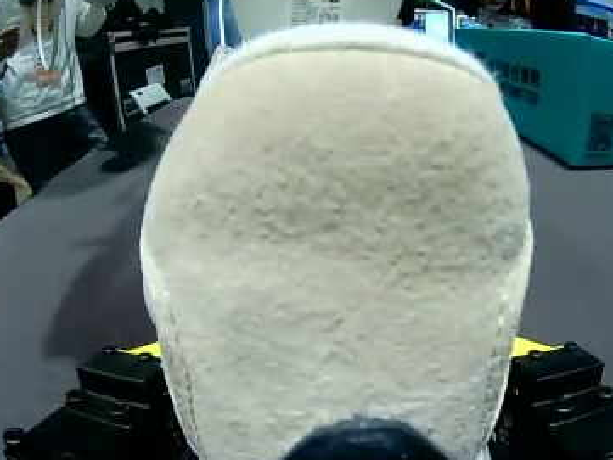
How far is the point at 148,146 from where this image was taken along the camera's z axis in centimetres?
46.7

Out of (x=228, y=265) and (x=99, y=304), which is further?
(x=99, y=304)

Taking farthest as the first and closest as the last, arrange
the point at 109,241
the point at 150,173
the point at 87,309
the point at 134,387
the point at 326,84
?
the point at 150,173, the point at 109,241, the point at 87,309, the point at 134,387, the point at 326,84

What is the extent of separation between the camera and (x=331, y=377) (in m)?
0.051

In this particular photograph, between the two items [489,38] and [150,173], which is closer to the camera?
[150,173]

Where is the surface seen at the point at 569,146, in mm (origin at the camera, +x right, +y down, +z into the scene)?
(272, -83, 294)

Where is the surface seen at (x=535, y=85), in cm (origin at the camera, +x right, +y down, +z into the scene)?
(26.7, -16.7, 33.6)

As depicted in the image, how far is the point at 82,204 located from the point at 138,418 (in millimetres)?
323

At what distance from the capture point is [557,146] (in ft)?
1.032

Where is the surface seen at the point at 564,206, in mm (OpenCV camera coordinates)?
(204, -15, 232)

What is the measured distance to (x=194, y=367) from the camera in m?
0.054

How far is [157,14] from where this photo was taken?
6.569ft

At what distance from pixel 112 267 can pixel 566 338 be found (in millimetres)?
266

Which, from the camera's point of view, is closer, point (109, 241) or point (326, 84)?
point (326, 84)

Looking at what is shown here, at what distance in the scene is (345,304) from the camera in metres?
0.050

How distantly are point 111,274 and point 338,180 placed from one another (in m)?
0.214

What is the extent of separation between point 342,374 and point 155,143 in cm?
50.3

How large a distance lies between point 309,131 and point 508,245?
3.5 cm

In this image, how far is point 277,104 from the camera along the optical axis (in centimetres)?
4.7

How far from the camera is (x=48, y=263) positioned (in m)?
0.224

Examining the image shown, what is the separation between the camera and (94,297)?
19.0 centimetres

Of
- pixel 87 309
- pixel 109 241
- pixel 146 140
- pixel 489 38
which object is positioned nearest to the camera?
pixel 87 309

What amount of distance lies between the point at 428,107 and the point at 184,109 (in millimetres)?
747
